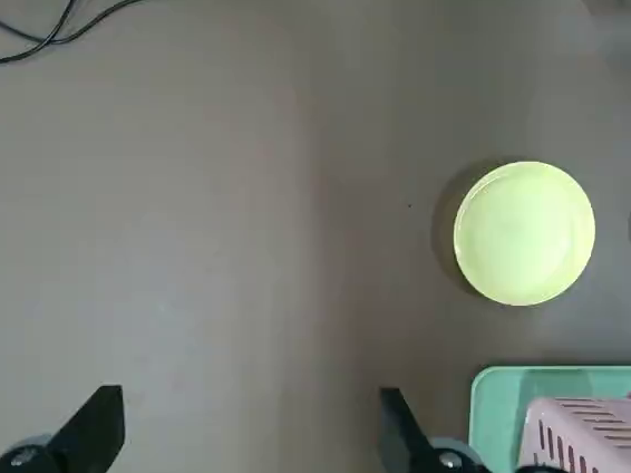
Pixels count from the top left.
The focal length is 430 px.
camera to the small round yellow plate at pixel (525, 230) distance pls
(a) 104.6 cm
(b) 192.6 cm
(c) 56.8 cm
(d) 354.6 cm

c

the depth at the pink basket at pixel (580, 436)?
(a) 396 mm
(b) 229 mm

a

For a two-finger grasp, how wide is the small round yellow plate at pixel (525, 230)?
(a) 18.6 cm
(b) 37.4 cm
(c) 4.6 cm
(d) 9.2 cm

a

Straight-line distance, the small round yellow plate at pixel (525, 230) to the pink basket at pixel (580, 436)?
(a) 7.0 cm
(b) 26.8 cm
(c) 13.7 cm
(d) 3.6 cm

b

